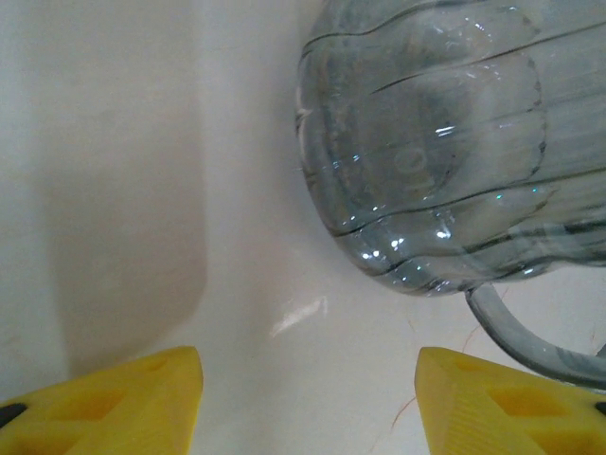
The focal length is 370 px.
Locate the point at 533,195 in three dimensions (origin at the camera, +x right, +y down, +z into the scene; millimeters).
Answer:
(45, -6, 72)

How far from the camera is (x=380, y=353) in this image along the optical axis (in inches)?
5.44

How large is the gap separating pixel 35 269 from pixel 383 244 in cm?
8.1

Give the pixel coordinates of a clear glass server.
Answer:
(426, 152)

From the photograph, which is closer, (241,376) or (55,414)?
(55,414)

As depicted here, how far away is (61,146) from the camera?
82 millimetres

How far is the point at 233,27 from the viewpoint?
0.103 metres

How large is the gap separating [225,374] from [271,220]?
4.6cm

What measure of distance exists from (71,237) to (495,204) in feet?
0.303

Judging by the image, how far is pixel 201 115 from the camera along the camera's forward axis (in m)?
0.099

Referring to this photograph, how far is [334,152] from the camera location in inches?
3.68

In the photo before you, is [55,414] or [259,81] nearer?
[55,414]

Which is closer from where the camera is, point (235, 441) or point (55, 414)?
point (55, 414)

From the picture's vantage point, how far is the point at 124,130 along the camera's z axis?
8.9 centimetres

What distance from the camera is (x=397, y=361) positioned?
0.470 ft

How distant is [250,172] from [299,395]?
0.072 meters

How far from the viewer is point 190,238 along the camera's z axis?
0.098m

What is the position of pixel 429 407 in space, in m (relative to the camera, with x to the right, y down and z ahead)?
(0.029, 0.041, 0.085)
